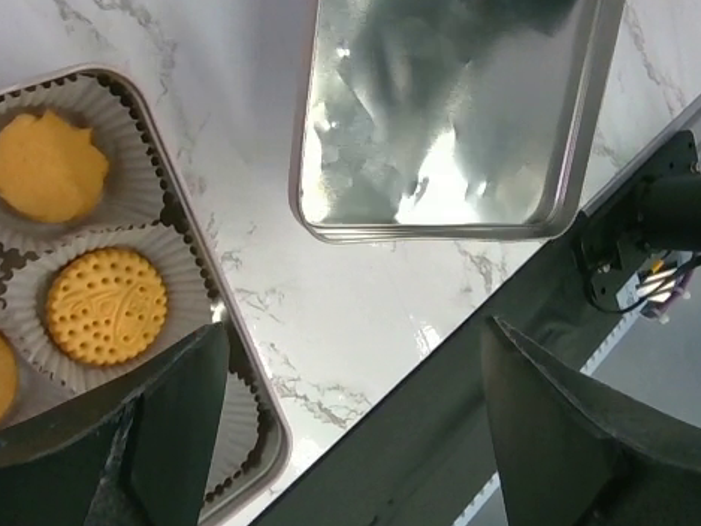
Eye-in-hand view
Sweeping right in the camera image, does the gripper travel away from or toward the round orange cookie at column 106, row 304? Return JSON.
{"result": "away from"}
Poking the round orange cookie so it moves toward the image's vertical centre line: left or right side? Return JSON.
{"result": "left"}
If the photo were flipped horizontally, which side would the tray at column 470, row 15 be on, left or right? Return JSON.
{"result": "left"}
